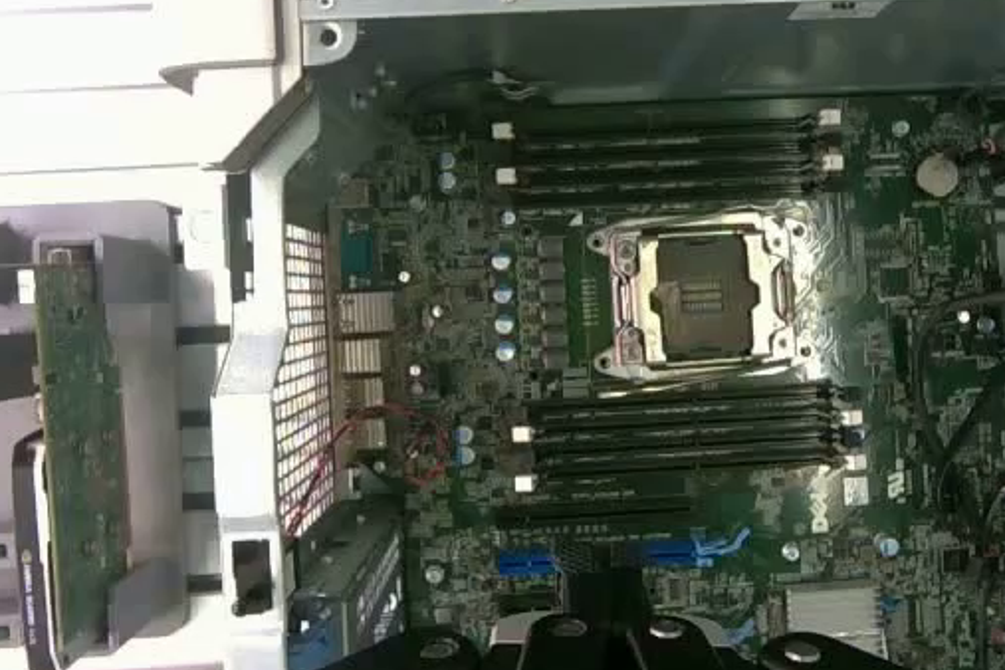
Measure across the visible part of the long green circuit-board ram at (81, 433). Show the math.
Actual size ≈ 16.7 cm
Endpoints: (74, 245), (91, 651)
Size in the image = √((91 − 74)² + (651 − 245)²) = 406 px
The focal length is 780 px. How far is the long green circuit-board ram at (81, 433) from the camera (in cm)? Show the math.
Depth = focal length × actual size / size in the image = 780 × 16.7 / 406 = 32.1 cm
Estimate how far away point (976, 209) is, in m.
0.37
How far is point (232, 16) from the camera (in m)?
0.21
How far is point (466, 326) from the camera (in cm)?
36.0
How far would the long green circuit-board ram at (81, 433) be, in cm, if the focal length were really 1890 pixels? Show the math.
Depth = focal length × actual size / size in the image = 1890 × 16.7 / 406 = 77.7 cm
